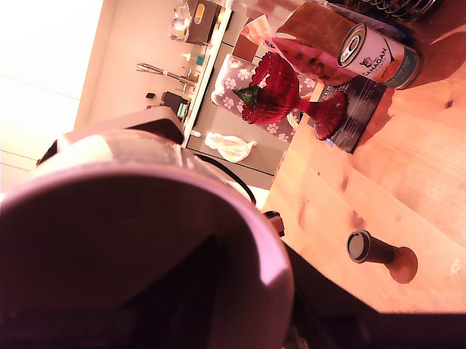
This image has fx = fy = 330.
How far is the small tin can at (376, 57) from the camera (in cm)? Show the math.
Actual size ≈ 9.9 cm
Edges: (344, 41), (415, 76)
Size in pixels = √((415 − 344)² + (76 − 41)²) = 79 px
Depth = focal length × actual size / size in pixels = 330 × 9.9 / 79 = 41.4 cm
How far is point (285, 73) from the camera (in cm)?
52.9
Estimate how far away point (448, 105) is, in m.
0.355
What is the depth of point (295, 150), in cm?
70.6
